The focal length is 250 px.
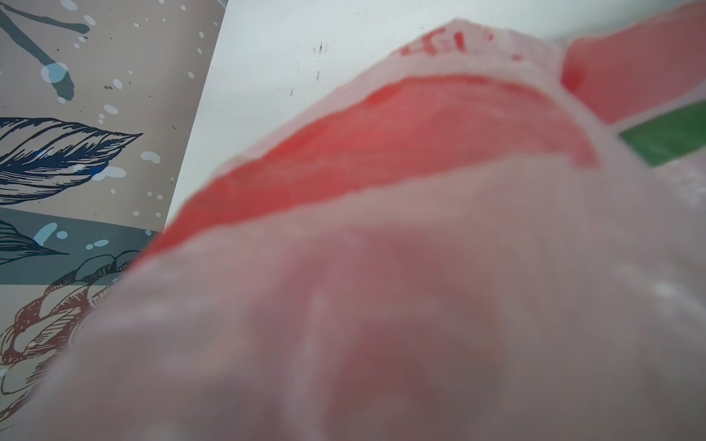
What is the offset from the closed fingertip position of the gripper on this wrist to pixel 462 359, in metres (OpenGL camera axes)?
(0.053, -0.013, -0.022)

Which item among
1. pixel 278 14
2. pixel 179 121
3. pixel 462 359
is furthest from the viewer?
pixel 179 121

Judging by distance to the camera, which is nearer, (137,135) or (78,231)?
(78,231)

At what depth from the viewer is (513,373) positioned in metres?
0.116

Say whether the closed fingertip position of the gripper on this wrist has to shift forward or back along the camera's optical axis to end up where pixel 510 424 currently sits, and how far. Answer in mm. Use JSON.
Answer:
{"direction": "back", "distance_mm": 30}

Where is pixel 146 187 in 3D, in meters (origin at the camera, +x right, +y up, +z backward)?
(-0.346, 0.046, -0.415)

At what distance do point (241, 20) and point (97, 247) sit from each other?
400 millimetres

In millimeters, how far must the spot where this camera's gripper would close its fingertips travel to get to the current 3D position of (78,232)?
463

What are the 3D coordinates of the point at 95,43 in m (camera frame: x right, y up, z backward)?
(-0.364, 0.230, -0.349)

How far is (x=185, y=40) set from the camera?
44.9cm

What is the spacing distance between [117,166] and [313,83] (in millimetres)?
334

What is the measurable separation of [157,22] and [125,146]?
204 mm

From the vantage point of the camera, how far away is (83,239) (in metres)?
0.353

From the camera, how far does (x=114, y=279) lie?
38.7cm

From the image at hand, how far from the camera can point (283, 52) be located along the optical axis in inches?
13.36

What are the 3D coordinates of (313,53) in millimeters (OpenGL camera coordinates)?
(-48, 192, -311)

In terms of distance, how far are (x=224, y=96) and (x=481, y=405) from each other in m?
0.449

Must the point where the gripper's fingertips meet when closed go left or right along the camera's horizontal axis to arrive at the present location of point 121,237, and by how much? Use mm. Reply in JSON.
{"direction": "left", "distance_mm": 364}

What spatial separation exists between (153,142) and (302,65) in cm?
29.8

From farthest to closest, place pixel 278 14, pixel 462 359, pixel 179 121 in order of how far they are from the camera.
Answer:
1. pixel 179 121
2. pixel 278 14
3. pixel 462 359

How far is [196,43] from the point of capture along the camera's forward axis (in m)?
0.464

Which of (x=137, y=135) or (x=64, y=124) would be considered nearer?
(x=64, y=124)

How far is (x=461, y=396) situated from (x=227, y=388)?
91 mm

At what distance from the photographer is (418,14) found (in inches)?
9.84

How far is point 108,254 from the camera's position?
37.8 cm

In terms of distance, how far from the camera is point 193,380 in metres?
0.110

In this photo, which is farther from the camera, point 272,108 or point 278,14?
point 278,14
